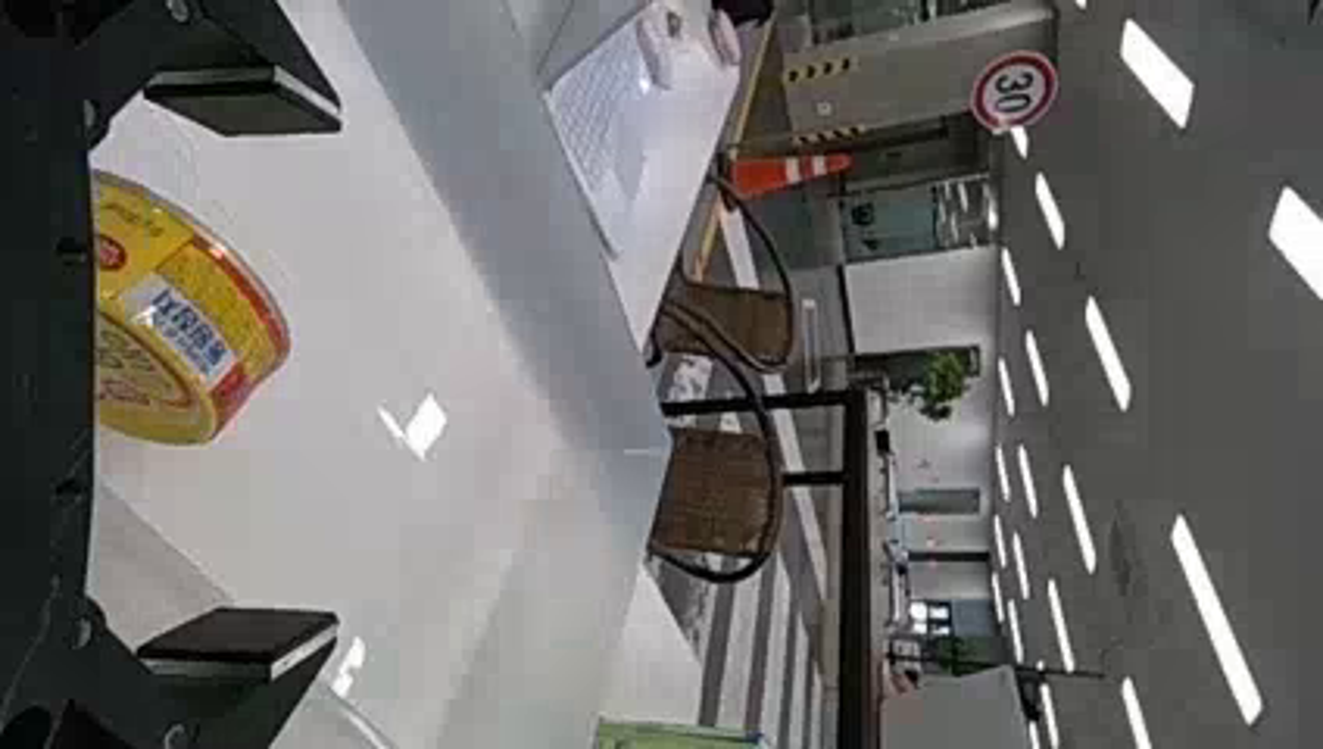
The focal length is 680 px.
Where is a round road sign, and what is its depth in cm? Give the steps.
Position in the image: (1015, 95)
Edge pixels: (975, 90), (1056, 90)
Size in the image = 1056 − 975 = 81 px
Real size ≈ 45.5 cm
Depth = focal length × real size / size in the image = 680 × 45.5 / 81 = 382.0 cm
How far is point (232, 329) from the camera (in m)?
0.186
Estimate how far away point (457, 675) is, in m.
0.375
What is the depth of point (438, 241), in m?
0.391
